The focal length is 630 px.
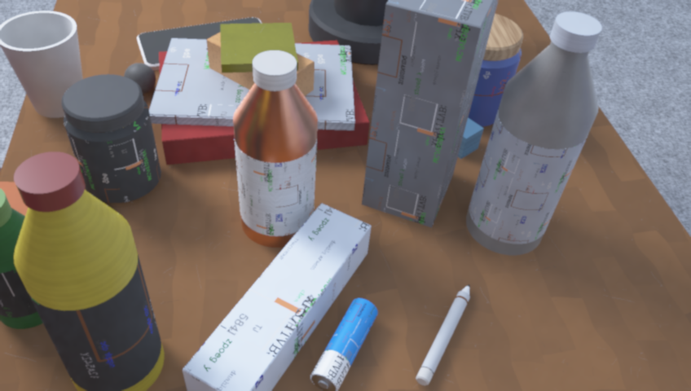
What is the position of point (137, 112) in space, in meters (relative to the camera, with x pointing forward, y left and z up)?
(0.495, 0.165, 0.066)

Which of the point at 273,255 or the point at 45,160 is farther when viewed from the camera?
the point at 273,255

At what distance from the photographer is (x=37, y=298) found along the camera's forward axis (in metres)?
0.337

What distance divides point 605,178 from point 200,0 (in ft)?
1.739

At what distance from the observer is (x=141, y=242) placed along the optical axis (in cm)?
51.5

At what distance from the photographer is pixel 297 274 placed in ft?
1.499

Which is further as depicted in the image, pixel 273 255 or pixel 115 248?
pixel 273 255

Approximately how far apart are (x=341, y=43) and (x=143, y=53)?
221 mm

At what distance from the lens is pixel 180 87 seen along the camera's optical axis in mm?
600

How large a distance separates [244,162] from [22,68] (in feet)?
0.849

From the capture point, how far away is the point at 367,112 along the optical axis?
657mm

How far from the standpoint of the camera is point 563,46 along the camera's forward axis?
412 mm

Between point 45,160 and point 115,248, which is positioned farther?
point 115,248

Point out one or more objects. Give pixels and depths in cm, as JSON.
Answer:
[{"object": "box", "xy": [423, 102], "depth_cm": 46.3}, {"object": "cup", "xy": [43, 63], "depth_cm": 56.6}, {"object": "bottle", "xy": [536, 140], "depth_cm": 44.4}, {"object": "ball", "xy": [142, 76], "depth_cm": 63.2}]

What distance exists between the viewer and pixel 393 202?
1.785 ft

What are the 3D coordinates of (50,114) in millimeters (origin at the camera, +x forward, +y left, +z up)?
(614, 289, 80)

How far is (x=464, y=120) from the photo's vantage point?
1.690 feet

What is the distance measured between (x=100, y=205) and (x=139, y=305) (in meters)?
0.073
